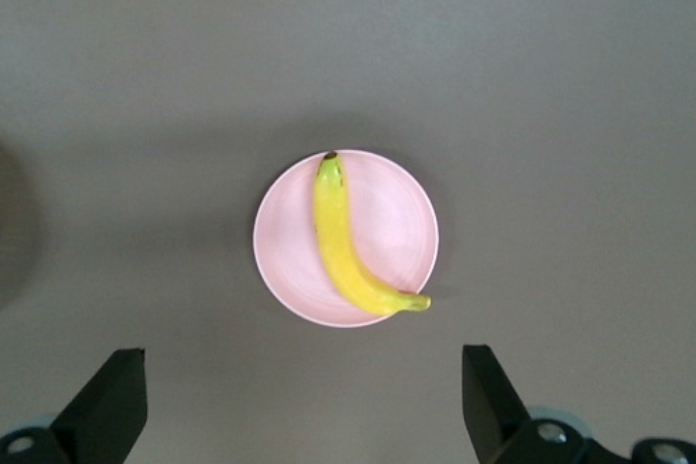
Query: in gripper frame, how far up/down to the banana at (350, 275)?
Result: 10.9 centimeters down
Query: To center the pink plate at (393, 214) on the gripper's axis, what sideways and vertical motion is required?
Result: 7.4 centimeters right, 4.8 centimeters down
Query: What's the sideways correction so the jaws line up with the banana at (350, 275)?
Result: 2.6 centimeters right
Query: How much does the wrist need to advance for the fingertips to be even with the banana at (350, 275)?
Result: 39.7 centimeters
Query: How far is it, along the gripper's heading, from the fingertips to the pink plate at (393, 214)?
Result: 41.8 centimeters
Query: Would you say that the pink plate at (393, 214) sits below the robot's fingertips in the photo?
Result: no
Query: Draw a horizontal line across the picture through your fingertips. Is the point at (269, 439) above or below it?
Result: below
